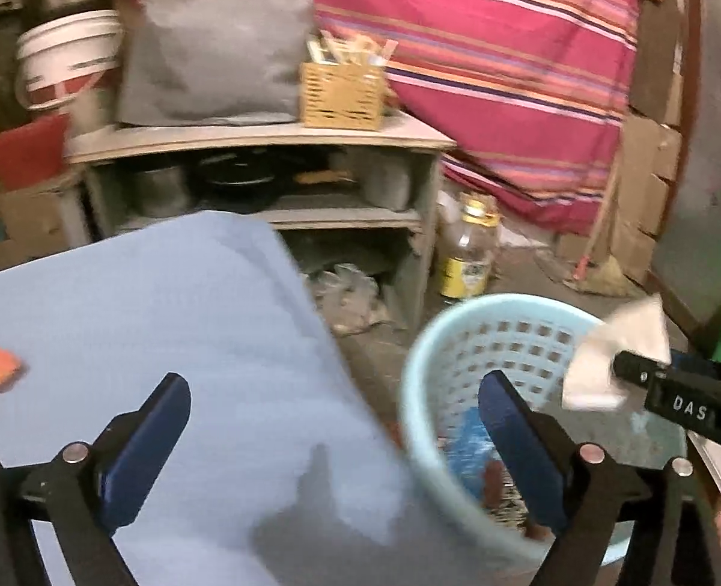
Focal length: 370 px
sensor-to-surface at (410, 6) distance (m)	0.779
closest to lens, the surface at (358, 582) or the light blue perforated basket at (453, 350)	surface at (358, 582)
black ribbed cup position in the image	Can't see any black ribbed cup.
yellow-labelled bottle in view	Yes.
